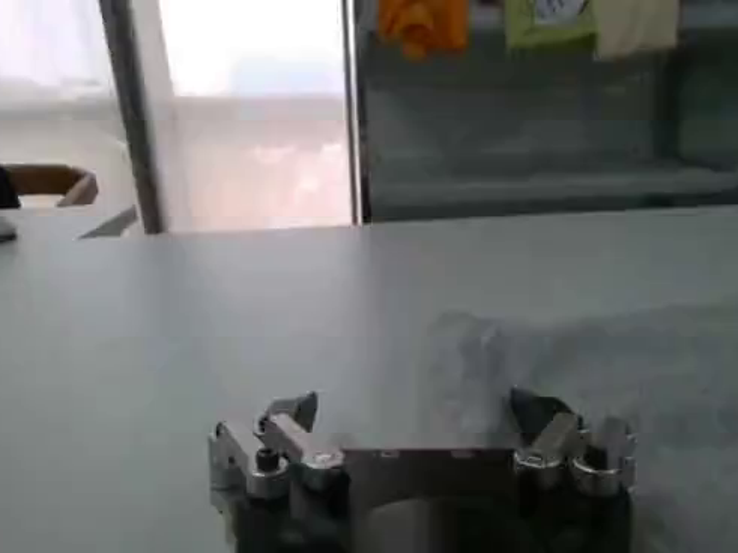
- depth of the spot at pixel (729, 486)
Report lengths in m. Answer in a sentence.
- The depth of the spot at pixel (729, 486) is 0.19 m.
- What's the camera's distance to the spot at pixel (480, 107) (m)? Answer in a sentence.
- The camera is separated from the spot at pixel (480, 107) by 1.42 m.
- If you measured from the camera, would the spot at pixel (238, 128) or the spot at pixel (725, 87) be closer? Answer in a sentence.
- When the spot at pixel (238, 128) and the spot at pixel (725, 87) are compared by distance to the camera, the closer is the spot at pixel (725, 87).
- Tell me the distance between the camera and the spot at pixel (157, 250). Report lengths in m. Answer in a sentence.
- The camera sees the spot at pixel (157, 250) at a depth of 0.52 m.
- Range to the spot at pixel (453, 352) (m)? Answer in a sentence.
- The spot at pixel (453, 352) has a depth from the camera of 0.30 m.
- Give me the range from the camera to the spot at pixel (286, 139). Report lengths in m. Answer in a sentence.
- Relative to the camera, the spot at pixel (286, 139) sits at a depth of 1.61 m.
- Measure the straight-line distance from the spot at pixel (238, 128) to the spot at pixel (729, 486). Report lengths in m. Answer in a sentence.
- Measured in 3D, the distance from the spot at pixel (238, 128) to the spot at pixel (729, 486) is 1.63 m.
